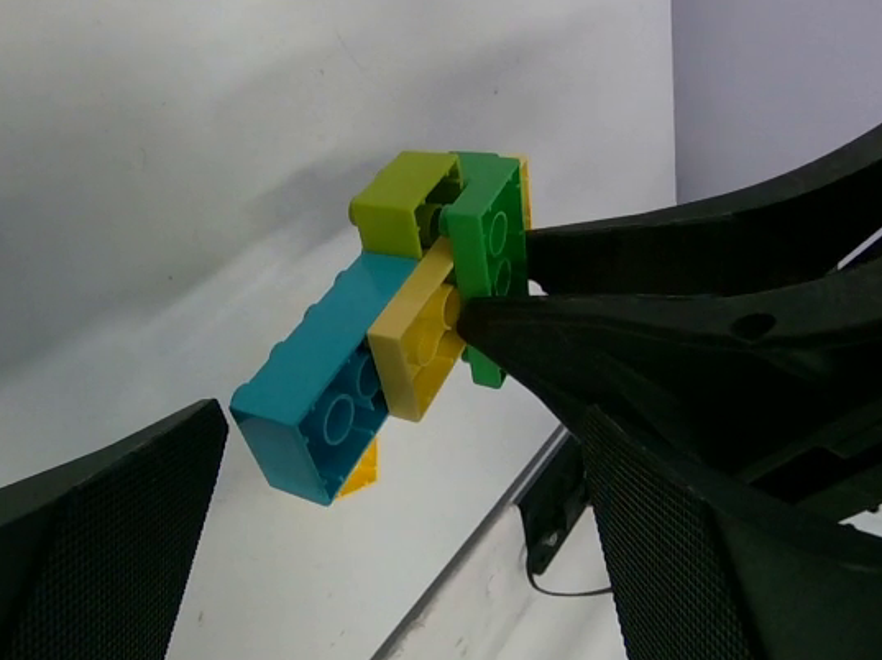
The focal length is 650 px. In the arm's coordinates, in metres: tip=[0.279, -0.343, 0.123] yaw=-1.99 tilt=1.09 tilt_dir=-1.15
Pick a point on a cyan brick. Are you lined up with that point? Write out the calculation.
Cyan brick: at (321, 399)
Where the gripper would land if lowered vertically: (356, 403)
Gap right in the image ≈ -0.012 m
Gap up in the image ≈ 0.003 m
Image right, in the arm's axes = (cos(yaw), sin(yaw)) = (cos(-1.99), sin(-1.99)) = (-0.407, -0.913)
Image up, in the arm's axes = (-sin(yaw), cos(yaw)) = (0.913, -0.407)
Move = gap right × image right + gap up × image up = -0.012 × (-0.407, -0.913) + 0.003 × (0.913, -0.407) = (0.008, 0.010) m
New position = tip + move = (0.279, -0.343) + (0.008, 0.010) = (0.287, -0.333) m
Length of the move = √(0.008² + 0.010²) = 0.013 m
Lined up (within 0.02 m)? 0.013 < 0.02, so yes
